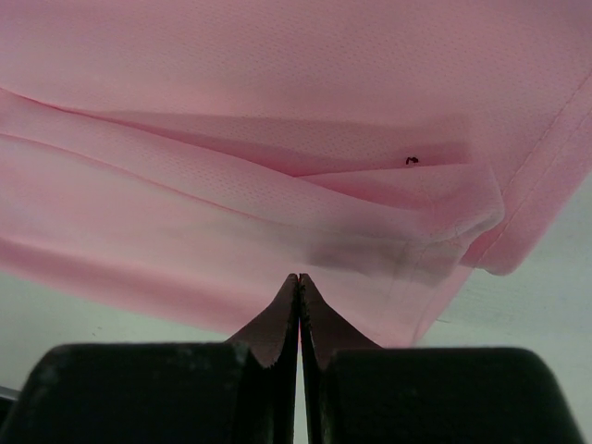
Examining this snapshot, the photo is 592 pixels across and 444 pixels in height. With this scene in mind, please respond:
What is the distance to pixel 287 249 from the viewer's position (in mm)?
159

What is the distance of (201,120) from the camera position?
0.128 meters

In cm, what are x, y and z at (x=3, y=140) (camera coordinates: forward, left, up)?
(14.5, 12.1, 3.5)

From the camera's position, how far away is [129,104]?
0.428ft

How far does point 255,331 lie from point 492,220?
77 millimetres

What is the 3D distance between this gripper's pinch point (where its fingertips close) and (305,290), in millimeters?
28

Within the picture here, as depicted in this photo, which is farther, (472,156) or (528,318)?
(528,318)

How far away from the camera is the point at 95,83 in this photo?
12.8 cm

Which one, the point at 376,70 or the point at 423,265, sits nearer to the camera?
the point at 376,70

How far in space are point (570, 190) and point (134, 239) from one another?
17.4cm

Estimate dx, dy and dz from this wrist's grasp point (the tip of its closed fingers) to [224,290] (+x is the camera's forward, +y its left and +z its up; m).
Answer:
(0.038, 0.039, -0.015)

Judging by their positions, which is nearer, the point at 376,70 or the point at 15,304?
the point at 376,70

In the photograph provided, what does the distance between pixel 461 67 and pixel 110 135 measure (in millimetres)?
120

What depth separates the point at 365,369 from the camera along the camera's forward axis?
3.3 cm

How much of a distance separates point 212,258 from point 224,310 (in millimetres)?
37

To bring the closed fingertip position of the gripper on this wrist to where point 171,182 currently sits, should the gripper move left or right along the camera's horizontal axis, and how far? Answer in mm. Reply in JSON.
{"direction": "left", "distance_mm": 46}

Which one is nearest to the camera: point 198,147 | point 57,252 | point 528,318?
point 198,147

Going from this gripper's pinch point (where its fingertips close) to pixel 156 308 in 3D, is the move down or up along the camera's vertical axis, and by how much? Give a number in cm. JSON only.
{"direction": "down", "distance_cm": 2.6}

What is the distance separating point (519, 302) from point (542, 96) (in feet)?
0.304

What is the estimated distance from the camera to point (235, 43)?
0.109 metres

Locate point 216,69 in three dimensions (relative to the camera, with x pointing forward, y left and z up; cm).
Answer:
(11.5, 2.7, 5.0)

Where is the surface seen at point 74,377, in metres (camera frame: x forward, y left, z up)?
(0.032, 0.020, -0.013)

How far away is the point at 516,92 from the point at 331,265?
94 mm

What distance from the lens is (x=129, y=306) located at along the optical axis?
0.200 metres

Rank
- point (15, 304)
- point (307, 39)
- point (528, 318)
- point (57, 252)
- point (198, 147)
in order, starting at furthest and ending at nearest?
point (15, 304) > point (57, 252) > point (528, 318) > point (198, 147) > point (307, 39)

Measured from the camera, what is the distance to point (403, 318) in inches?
6.97

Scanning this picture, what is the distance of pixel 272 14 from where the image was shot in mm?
101
